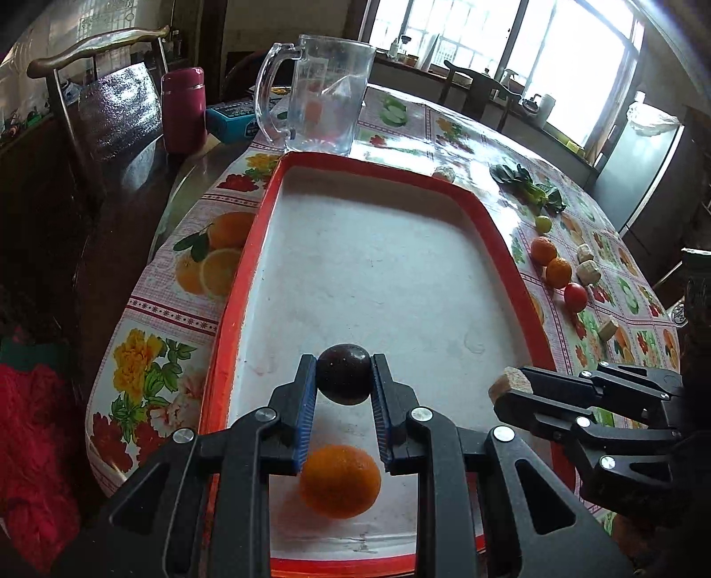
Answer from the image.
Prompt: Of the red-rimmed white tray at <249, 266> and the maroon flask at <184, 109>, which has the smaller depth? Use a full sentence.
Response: Of the two, the red-rimmed white tray at <249, 266> and the maroon flask at <184, 109>, the one nearest the camera is the red-rimmed white tray.

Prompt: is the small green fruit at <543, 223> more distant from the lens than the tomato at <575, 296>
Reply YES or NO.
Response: YES

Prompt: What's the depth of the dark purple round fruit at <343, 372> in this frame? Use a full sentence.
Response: In this image, the depth of the dark purple round fruit at <343, 372> is roughly 0.106 m.

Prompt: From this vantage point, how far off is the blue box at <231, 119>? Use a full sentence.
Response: In camera coordinates, the blue box at <231, 119> has a depth of 0.244 m.

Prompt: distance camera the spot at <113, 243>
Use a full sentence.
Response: Along the camera's viewing axis, the spot at <113, 243> is 0.183 m out.

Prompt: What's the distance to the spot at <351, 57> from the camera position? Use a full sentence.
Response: The photo places the spot at <351, 57> at a depth of 0.173 m.

